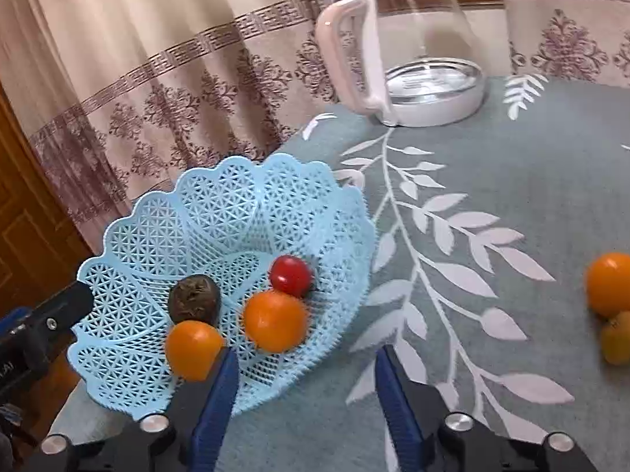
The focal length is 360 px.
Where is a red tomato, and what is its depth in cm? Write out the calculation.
Location: (289, 274)
Endpoints: (270, 267), (312, 283)
Span in pixels = √((312 - 270)² + (283 - 267)²) = 45 px
Actual span ≈ 2.9 cm
Depth = focal length × actual span / span in pixels = 360 × 2.9 / 45 = 23.2 cm
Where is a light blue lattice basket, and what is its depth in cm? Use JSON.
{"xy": [217, 206], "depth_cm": 28.9}
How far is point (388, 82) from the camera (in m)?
0.367
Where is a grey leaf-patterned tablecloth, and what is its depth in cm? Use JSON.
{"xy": [482, 206], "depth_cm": 24.4}
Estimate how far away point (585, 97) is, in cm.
30.0
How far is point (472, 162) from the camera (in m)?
0.284
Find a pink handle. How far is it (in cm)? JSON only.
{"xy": [337, 58], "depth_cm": 31.1}
